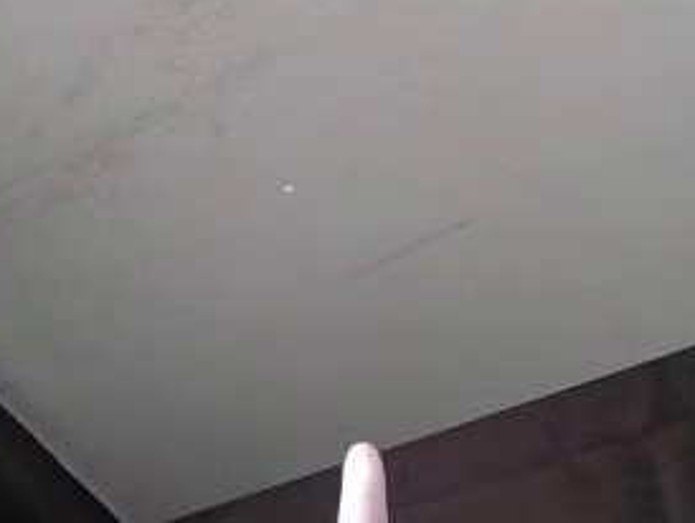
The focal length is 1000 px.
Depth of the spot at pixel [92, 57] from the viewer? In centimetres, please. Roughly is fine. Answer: 76 cm
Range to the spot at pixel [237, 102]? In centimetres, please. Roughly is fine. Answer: 76 cm
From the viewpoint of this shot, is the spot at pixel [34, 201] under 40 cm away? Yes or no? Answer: no
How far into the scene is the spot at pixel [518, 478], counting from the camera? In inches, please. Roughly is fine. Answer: 17 in
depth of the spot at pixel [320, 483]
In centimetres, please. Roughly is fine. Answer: 50 cm
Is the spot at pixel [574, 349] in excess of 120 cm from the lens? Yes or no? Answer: no
